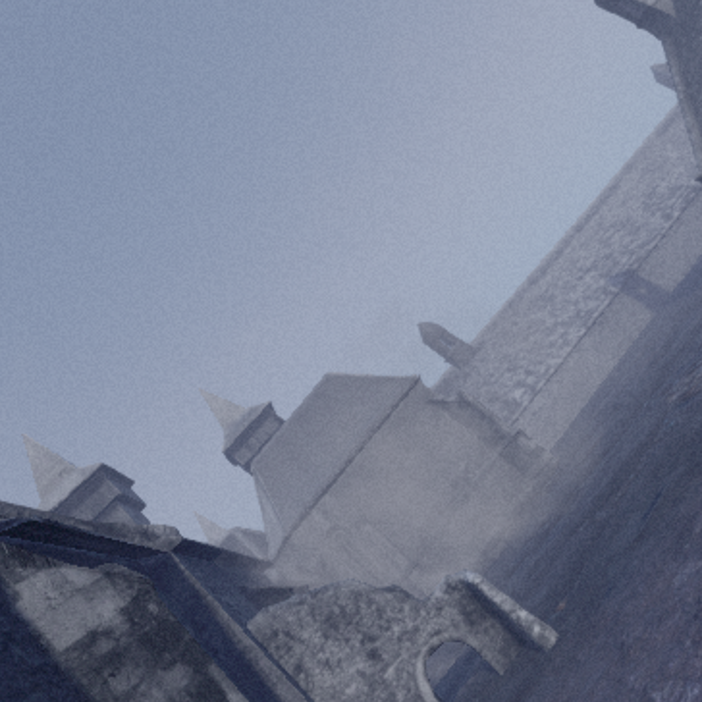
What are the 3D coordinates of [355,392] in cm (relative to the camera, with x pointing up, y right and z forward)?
(-214, 10, 3351)

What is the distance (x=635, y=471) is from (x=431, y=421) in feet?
50.8

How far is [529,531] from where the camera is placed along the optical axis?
959 inches

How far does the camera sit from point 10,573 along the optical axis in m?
6.30

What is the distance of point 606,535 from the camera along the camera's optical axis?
551 inches

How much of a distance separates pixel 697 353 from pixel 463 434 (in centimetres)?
1273

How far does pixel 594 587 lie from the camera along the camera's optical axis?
12.1 m

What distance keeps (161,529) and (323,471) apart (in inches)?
697

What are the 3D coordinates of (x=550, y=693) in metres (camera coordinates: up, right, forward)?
(-5.30, 3.05, 10.22)

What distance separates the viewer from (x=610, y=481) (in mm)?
17677

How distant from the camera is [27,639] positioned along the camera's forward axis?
19.1ft

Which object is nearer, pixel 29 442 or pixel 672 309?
pixel 29 442

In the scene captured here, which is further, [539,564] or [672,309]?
[672,309]

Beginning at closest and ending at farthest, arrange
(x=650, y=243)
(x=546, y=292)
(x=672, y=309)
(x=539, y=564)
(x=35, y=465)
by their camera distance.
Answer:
1. (x=539, y=564)
2. (x=35, y=465)
3. (x=672, y=309)
4. (x=650, y=243)
5. (x=546, y=292)

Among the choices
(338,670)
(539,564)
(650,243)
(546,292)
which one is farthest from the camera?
(546,292)

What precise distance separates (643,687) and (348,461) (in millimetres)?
23528

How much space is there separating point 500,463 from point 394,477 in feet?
16.5

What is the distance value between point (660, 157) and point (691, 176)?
5.62m

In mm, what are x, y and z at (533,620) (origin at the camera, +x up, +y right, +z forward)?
(-4965, 3320, 12091)

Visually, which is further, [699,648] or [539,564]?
[539,564]

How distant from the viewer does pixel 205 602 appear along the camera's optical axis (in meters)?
13.8

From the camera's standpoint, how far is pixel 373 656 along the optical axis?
13.7m

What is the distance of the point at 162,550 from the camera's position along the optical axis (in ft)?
46.5
